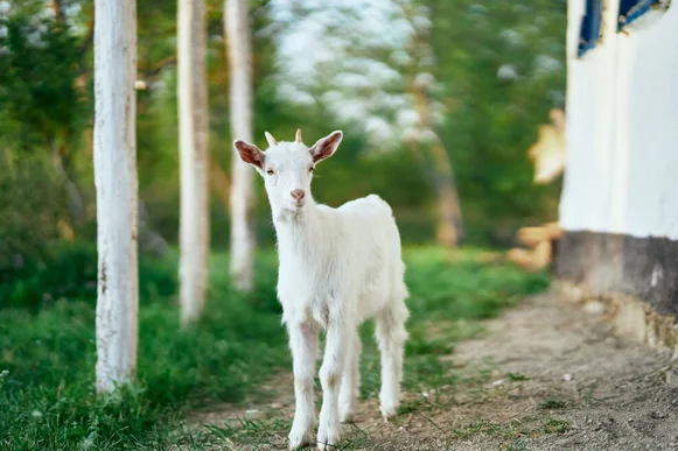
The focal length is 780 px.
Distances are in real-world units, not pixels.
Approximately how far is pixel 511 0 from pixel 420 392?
11.2 metres

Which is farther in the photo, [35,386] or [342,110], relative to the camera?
[342,110]

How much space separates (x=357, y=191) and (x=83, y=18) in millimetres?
16621

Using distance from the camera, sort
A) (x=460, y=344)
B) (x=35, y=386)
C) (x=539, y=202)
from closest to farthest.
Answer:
1. (x=35, y=386)
2. (x=460, y=344)
3. (x=539, y=202)

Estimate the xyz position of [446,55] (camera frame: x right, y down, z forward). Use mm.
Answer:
(2638, -4187, 19100)

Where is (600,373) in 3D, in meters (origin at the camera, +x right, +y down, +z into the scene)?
(1.93, 1.09, 5.74)

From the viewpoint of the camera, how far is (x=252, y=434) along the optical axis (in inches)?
202

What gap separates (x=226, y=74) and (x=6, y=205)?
5.64 metres

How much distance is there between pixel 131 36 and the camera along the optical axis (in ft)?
18.2

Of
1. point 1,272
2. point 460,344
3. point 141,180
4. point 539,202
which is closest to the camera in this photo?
point 460,344

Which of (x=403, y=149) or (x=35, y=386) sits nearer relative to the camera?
(x=35, y=386)

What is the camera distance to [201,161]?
8.33 m

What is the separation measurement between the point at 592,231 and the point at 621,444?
4.77m

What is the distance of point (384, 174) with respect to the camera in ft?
88.1

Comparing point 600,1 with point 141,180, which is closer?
point 600,1

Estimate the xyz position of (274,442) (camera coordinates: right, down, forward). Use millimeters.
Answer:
(-411, 1391, 4986)

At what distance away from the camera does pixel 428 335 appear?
8452mm

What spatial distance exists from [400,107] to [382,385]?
664 inches

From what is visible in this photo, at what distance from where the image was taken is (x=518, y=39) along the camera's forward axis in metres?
17.5

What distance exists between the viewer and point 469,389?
5.89m

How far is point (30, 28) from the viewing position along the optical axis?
322 inches

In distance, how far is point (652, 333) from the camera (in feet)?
20.3

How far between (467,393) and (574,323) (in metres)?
2.79
